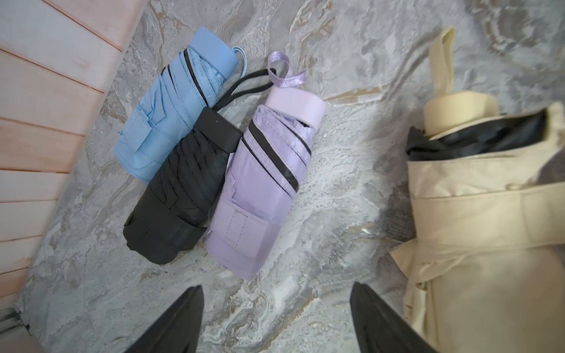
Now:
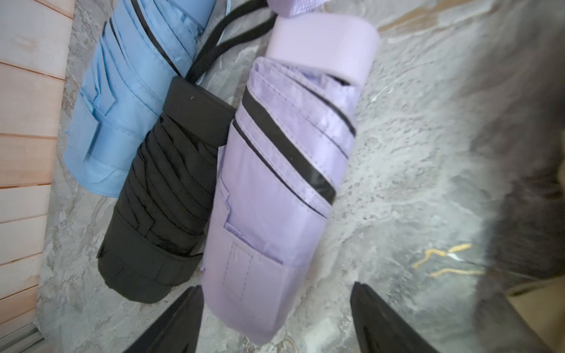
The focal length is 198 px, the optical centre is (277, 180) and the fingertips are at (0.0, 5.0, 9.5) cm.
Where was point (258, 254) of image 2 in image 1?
[251, 215]
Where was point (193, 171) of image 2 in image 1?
[211, 166]
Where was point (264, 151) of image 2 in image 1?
[260, 156]
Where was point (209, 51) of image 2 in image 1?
[229, 95]
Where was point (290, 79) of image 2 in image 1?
[277, 119]
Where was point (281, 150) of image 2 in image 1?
[269, 156]
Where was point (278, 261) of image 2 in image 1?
[262, 219]
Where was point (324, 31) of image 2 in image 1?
[297, 98]
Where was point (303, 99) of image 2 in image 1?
[284, 131]
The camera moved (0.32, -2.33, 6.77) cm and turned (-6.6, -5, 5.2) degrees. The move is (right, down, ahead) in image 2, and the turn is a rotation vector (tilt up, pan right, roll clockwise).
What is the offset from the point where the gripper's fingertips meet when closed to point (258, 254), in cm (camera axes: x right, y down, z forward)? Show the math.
Same point in image 1: (251, 215)
Lens distortion: small
With the camera's turn undone = (251, 215) rotated by (6.6, 5, -5.2) degrees = (271, 193)
Disparity in y = 193 - 254 = -61 px
Pixels from centre = 193 - 180 = 13 px
Depth = (focal length * move down - pixels from centre * move ahead) / disparity = (198 * (-2.33) - 13 * 6.77) / (-61) = (-461.34 - 88.01) / (-61) = -549.35 / (-61) = 9.0 cm
Right of the camera: about -0.9 cm
Down from the camera: about 3.2 cm
From the fingertips = (right, down, depth) - fingertips = (-0.9, 3.2, 9.0) - (0.0, 5.0, 9.5) = (-0.9, -1.8, -0.5) cm
Between the fingers? no
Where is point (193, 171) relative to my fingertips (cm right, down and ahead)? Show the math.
Same point in image 1: (211, 166)
Lens distortion: small
With the camera's turn undone = (211, 166) rotated by (6.6, 5, -5.2) degrees = (227, 149)
Disparity in x = 227 - 193 = 34 px
Pixels from centre = 227 - 277 = -50 px
Depth = (focal length * move right - pixels from centre * move ahead) / disparity = (198 * 0.32 - (-50) * 6.77) / 34 = (63.36 - (-338.5)) / 34 = 401.86 / 34 = 11.8 cm
Right of the camera = (x - centre x) * depth / focal length = (193 - 277) * 11.8 / 198 = -5.0 cm
Down from the camera = (y - centre y) * depth / focal length = (171 - 180) * 11.8 / 198 = -0.5 cm
From the fingertips = (right, down, depth) - fingertips = (-5.0, -0.5, 11.8) - (0.0, 5.0, 9.5) = (-5.0, -5.5, 2.3) cm
Between the fingers? no
